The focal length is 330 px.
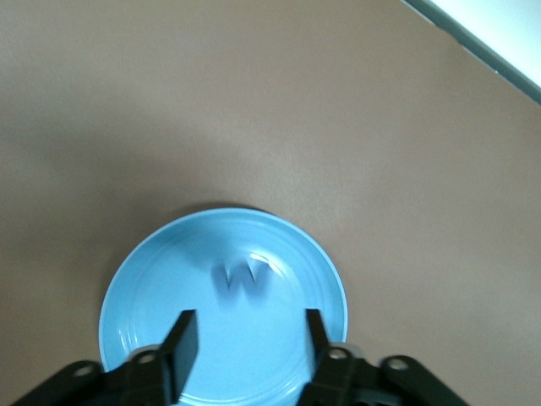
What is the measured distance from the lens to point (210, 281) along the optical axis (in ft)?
0.892

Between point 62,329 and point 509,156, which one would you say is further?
point 509,156

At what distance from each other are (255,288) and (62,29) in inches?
9.79

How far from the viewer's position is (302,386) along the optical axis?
284 mm

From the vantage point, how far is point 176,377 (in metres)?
0.122

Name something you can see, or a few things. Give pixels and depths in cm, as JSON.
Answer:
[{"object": "blue plate", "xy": [144, 288], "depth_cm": 25.8}]

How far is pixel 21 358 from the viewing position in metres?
0.257

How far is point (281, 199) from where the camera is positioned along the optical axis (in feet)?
0.920

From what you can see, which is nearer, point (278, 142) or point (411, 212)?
point (278, 142)

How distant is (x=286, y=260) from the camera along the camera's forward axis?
278 millimetres

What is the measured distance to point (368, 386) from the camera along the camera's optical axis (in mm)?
104

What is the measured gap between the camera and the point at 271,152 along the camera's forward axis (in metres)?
0.276

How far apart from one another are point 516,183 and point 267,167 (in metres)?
0.249

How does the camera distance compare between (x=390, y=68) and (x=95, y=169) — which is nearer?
(x=95, y=169)

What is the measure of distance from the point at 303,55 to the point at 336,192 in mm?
119

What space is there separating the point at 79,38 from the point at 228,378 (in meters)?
0.297

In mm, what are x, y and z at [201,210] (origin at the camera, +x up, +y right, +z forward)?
(-5, -58, 270)

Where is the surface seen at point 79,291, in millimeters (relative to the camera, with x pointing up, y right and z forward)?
(-70, -154, 260)
